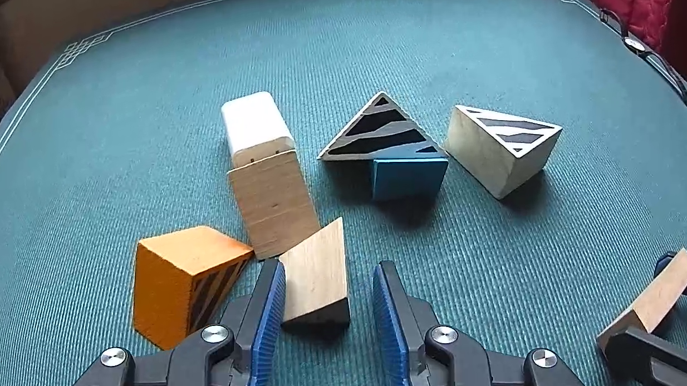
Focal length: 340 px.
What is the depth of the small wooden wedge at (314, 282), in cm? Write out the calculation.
True size ~ 3.2 cm
Edges: (311, 235), (317, 325)
Size in pixels = sqrt((317 - 311)**2 + (325 - 235)**2) = 90 px
Distance from the camera = focal length * true size / size in pixels = 340 * 3.2 / 90 = 12.1 cm
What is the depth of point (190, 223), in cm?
15.1
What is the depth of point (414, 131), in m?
0.140
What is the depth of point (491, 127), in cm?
13.6
